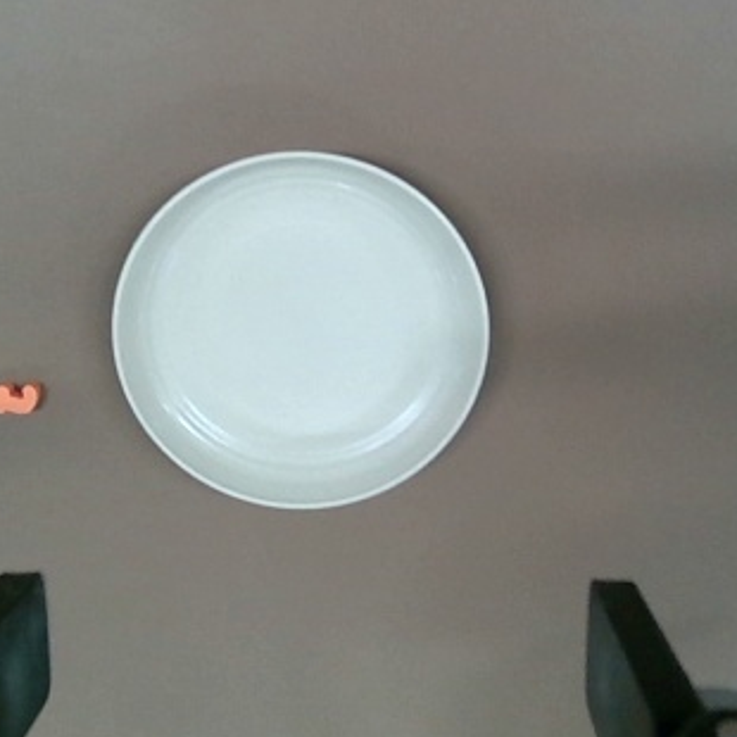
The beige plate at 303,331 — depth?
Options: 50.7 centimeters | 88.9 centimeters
50.7 centimeters
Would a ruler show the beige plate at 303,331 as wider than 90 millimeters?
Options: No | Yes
Yes
